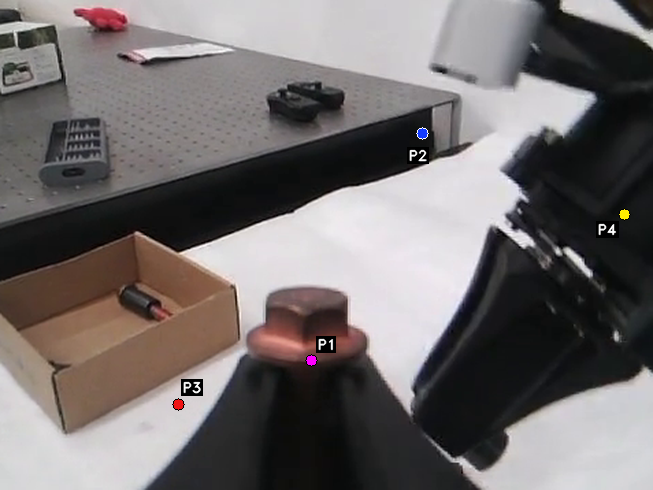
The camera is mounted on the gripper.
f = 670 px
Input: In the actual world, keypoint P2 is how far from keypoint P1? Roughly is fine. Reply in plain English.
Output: They're about 88 cm apart.
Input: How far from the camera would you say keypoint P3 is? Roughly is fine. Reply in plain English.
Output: About 46 cm from the camera.
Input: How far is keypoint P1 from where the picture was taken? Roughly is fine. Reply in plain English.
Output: 10 cm, roughly.
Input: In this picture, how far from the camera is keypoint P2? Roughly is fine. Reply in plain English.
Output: Roughly 95 cm.
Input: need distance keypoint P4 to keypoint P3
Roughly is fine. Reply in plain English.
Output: Looks like 35 cm.
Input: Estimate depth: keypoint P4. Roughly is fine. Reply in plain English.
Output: Around 19 cm.
